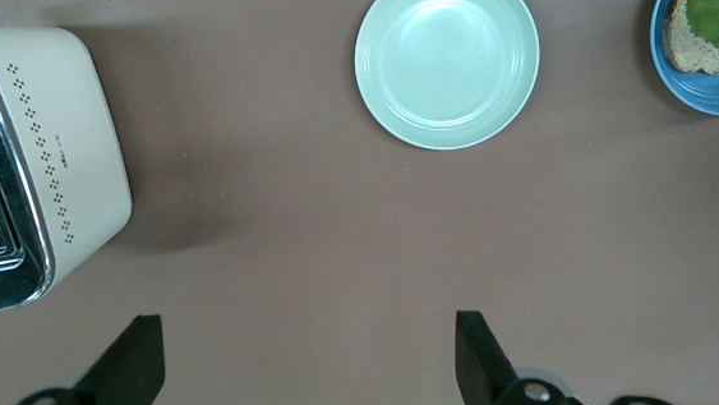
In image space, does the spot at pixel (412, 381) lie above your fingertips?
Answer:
no
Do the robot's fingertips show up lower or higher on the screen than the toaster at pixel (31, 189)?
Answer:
lower
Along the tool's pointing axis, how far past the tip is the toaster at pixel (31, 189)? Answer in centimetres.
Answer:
24.8cm
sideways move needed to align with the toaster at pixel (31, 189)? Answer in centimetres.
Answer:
25.3cm to the left
